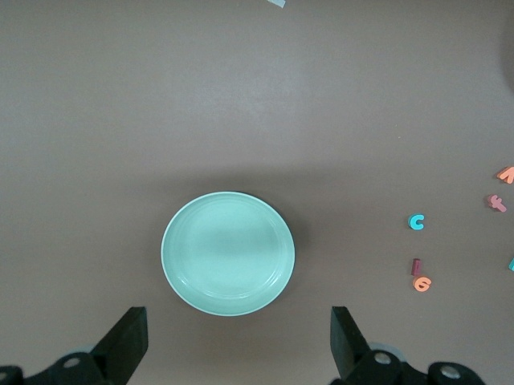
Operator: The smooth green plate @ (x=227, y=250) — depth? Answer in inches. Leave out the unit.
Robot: 18.9
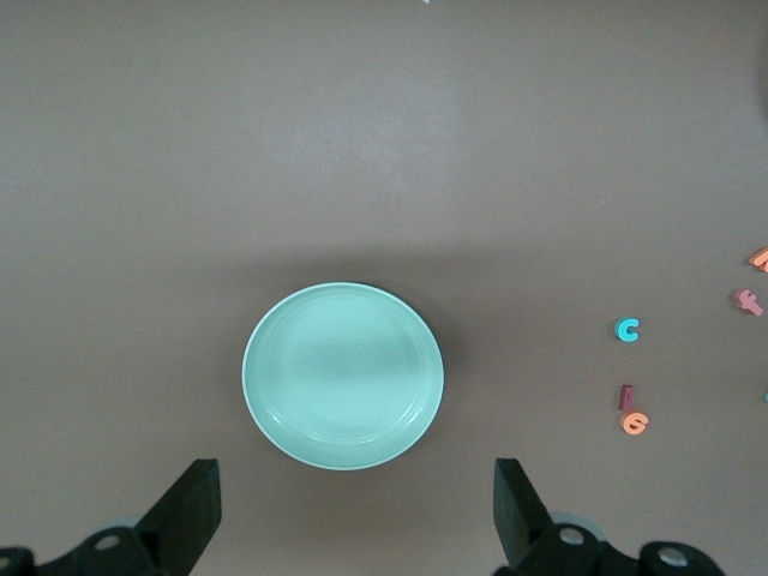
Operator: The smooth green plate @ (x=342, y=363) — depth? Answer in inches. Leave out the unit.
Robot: 18.7
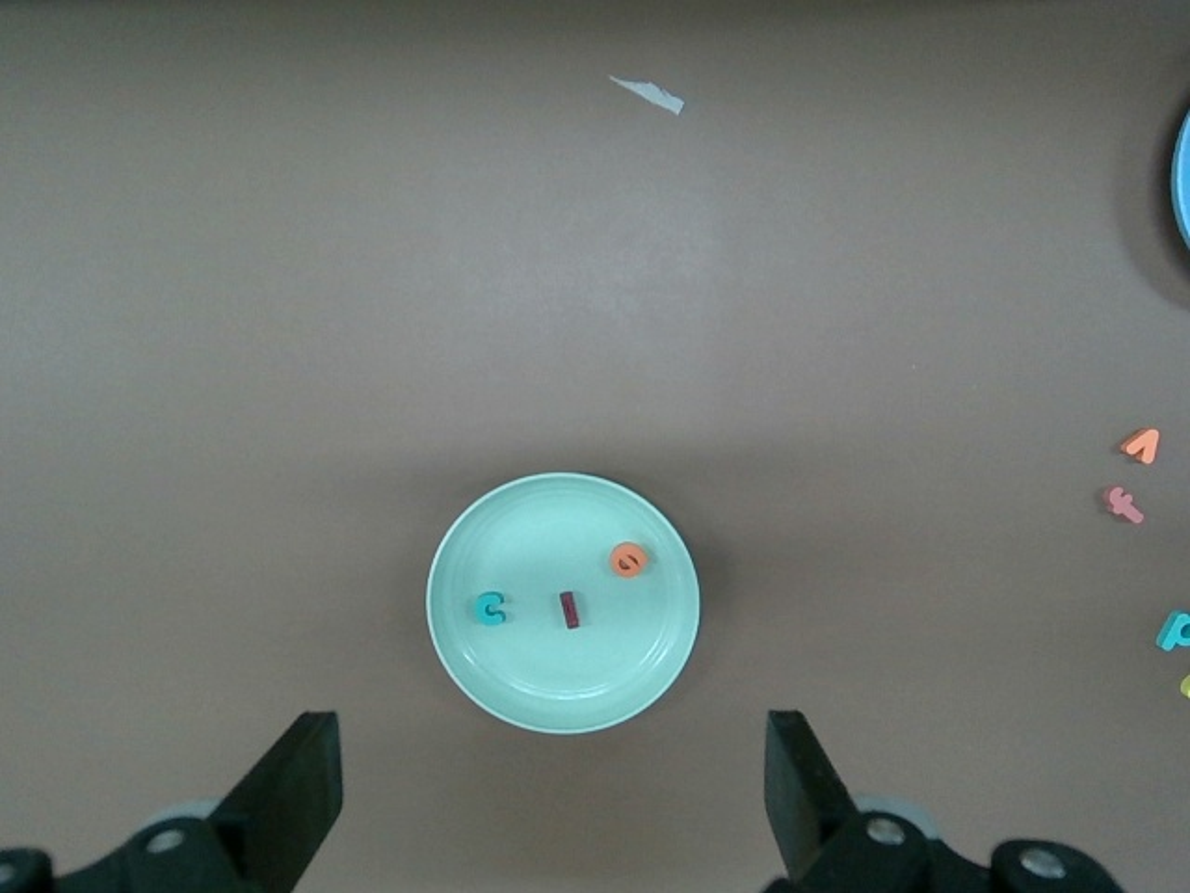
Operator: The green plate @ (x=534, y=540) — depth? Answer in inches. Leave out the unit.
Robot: 21.0
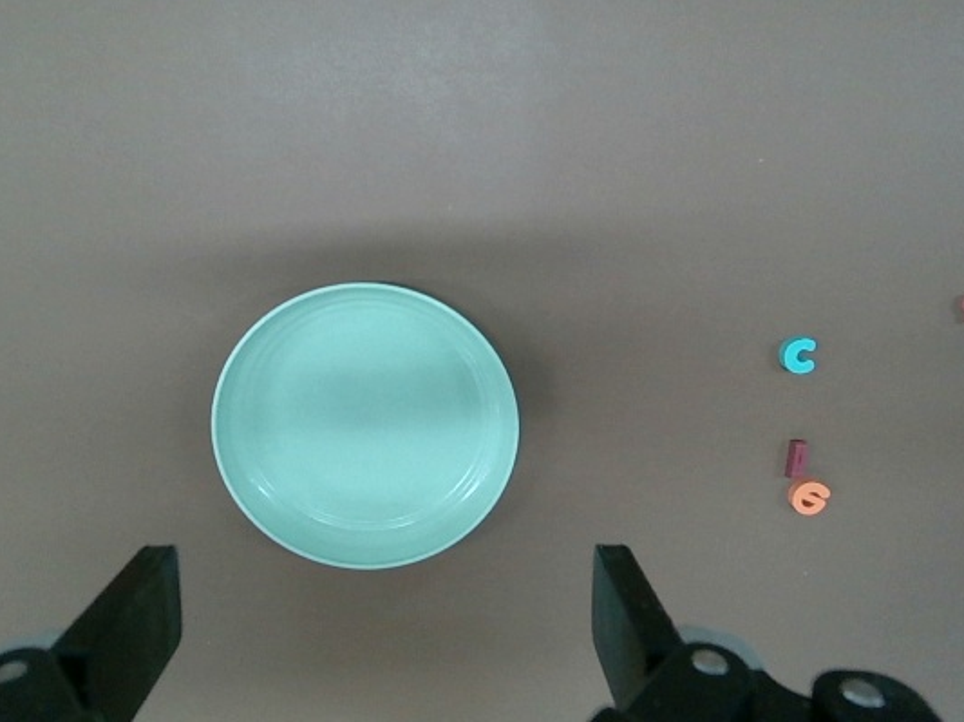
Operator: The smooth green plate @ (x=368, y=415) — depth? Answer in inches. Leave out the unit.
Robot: 18.5
